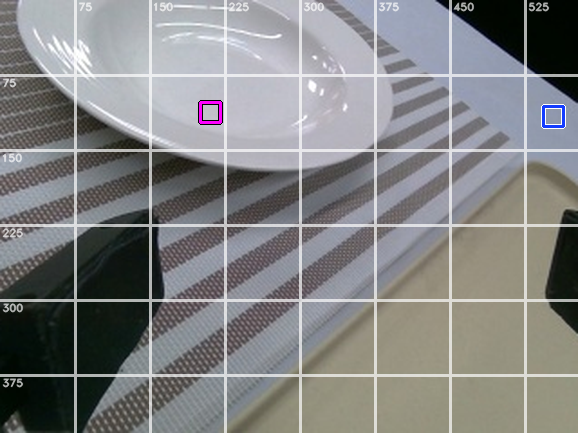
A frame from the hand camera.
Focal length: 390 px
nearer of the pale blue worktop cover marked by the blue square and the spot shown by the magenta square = The spot shown by the magenta square
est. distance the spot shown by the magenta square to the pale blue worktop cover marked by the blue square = 15 inches
